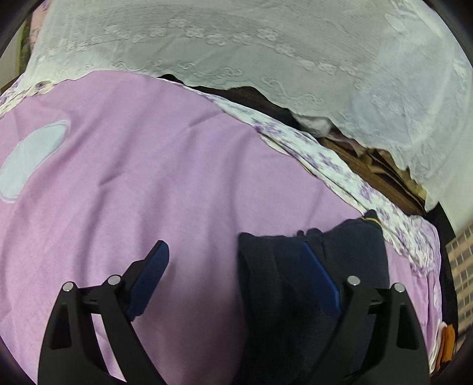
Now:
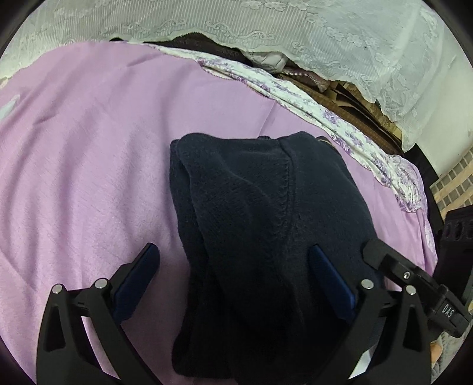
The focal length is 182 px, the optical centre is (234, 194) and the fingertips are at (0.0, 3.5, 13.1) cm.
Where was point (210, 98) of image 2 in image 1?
[269, 178]
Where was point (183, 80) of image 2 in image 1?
[244, 153]
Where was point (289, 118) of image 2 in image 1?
[332, 200]
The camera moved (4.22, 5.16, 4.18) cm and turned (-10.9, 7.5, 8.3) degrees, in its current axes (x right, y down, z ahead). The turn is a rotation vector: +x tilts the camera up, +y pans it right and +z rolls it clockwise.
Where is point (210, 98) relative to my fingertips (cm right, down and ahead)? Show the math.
Same point in image 1: (269, 178)
Lens distortion: too large to triangulate
Depth by eye ≈ 22.4 cm
Right of the camera ≈ -3.3 cm
Down from the camera ≈ -13.2 cm
From the fingertips = (right, down, depth) - fingertips = (-3.3, -13.2, 22.4) - (0.0, 3.5, 13.1) = (-3.3, -16.7, 9.3) cm
Between the fingers? no
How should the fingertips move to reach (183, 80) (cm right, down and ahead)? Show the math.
Same point in image 1: (244, 153)
Lens distortion: too large to triangulate
Depth by eye ≈ 22.5 cm
Right of the camera ≈ -7.6 cm
Down from the camera ≈ -16.9 cm
From the fingertips = (right, down, depth) - fingertips = (-7.6, -16.9, 22.5) - (0.0, 3.5, 13.1) = (-7.6, -20.4, 9.4) cm
Between the fingers? no
